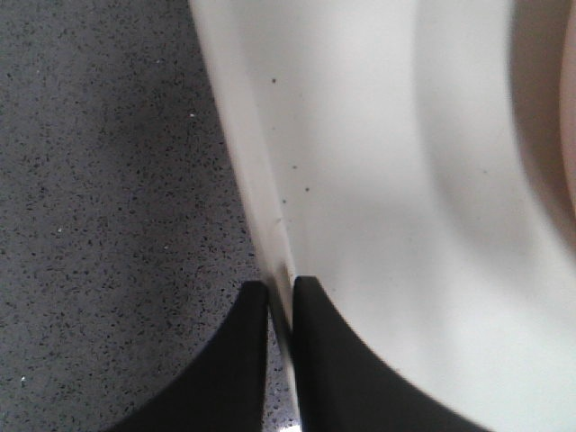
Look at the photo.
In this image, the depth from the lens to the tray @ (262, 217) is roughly 15.9 cm.
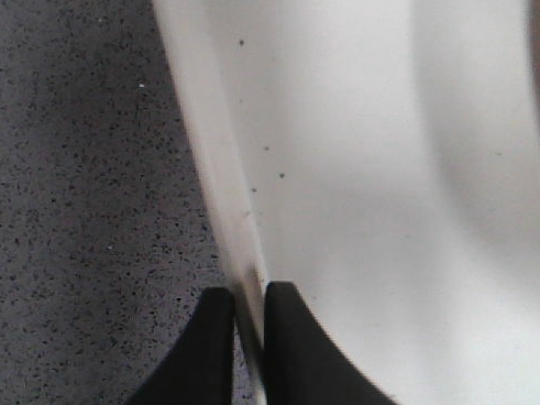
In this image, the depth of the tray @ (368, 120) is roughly 12.5 cm.
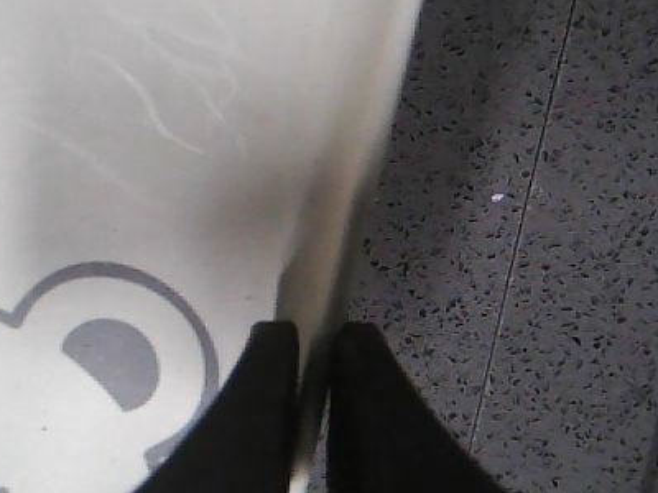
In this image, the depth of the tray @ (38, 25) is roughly 13.3 cm.
